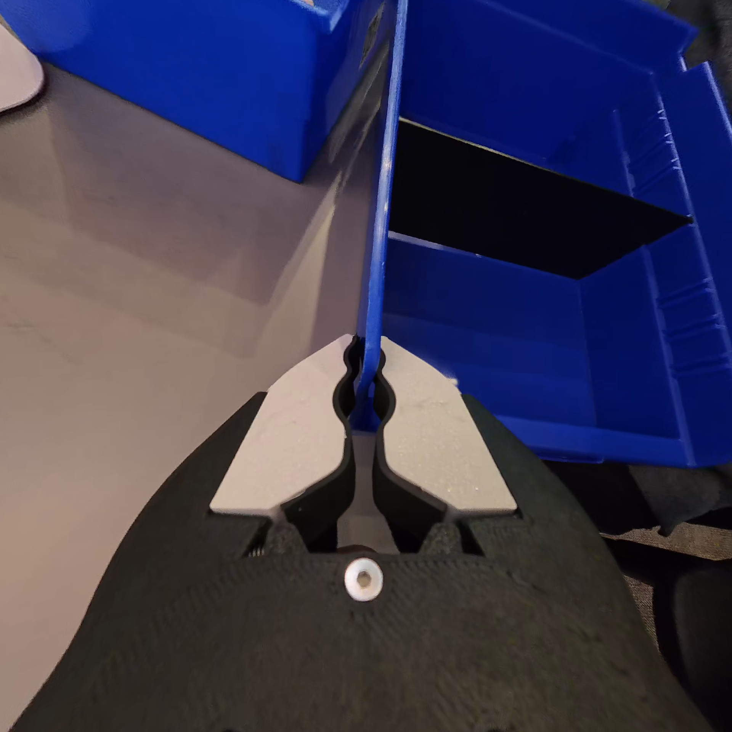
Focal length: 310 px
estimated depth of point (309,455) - 7.4 centimetres
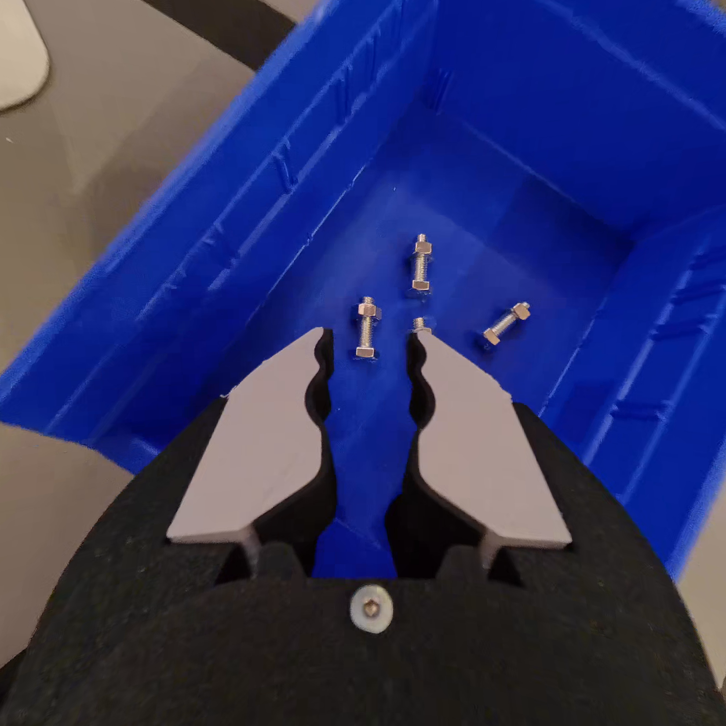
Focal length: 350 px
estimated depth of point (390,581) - 5.2 centimetres
